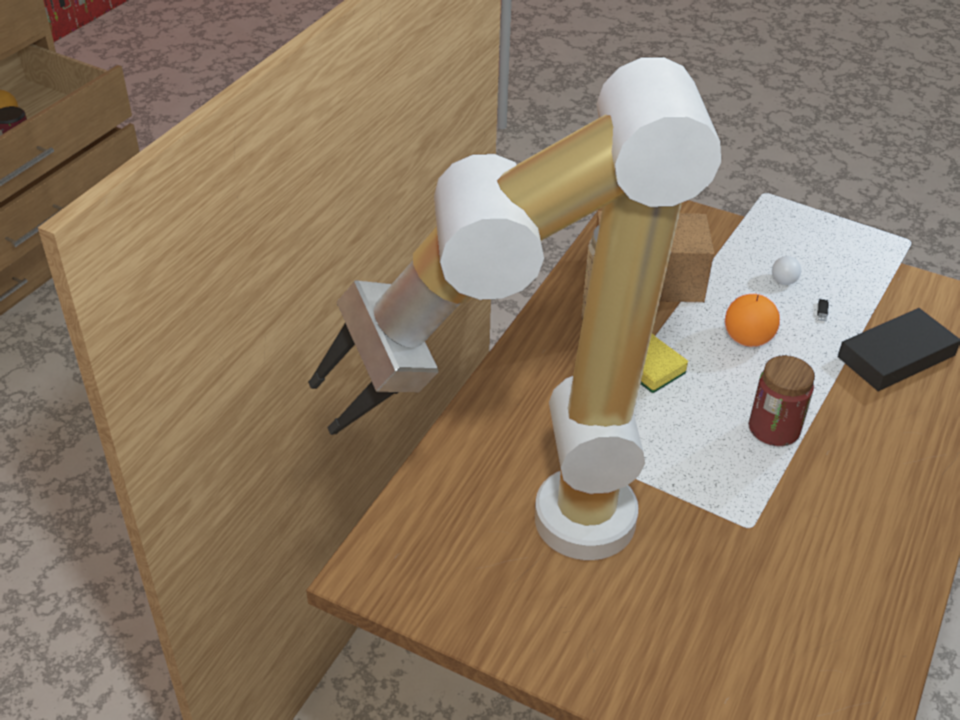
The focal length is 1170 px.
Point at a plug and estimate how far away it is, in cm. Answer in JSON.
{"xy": [822, 309], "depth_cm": 168.6}
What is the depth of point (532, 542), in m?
1.379
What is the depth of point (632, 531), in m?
1.369
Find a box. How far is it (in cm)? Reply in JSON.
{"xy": [898, 349], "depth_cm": 159.2}
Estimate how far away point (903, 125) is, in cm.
354.0
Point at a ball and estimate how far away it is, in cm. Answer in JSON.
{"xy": [786, 270], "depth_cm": 170.9}
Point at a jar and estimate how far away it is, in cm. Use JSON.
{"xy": [782, 400], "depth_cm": 143.7}
